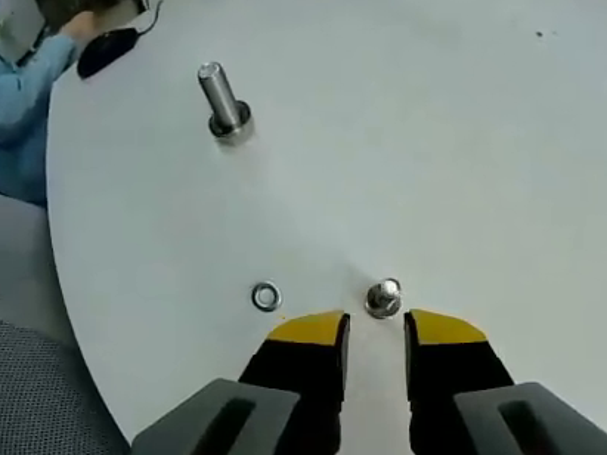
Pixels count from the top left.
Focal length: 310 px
Q: Please verify whether the lens is less than 13 cm from the surface at (139, 101).
A: No.
Q: At which pixel can you see the taller stud, and how far away, in centimeters?
A: (222, 101), 20.6 cm
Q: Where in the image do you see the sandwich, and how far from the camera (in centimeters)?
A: I can't see the sandwich here.
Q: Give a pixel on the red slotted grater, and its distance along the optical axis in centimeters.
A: I can't find the red slotted grater in this picture.
Q: small metal washer visible?
A: Yes.
Q: Given the white table at (463, 89) and the surface at (161, 21), return the one farther from the camera. Reply in plain English.
A: Of the two, the white table at (463, 89) and the surface at (161, 21), the farther is the surface at (161, 21).
